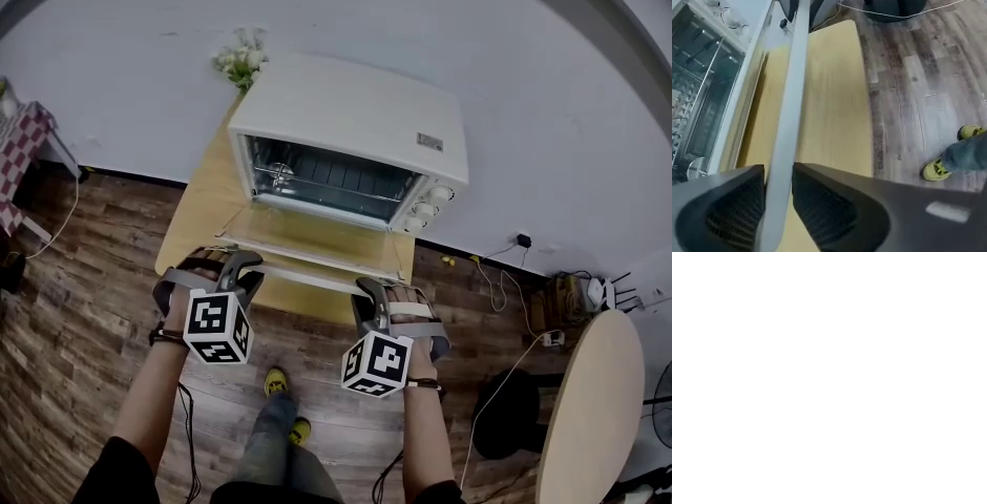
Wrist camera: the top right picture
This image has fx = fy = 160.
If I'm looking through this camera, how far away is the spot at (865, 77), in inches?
Around 10.4 in.
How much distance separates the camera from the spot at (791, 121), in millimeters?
Its depth is about 125 mm.
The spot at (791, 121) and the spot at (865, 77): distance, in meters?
They're about 0.185 m apart.
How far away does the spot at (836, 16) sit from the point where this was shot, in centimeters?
It's about 138.6 cm away.
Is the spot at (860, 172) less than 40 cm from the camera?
Yes.
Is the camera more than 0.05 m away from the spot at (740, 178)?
Yes.
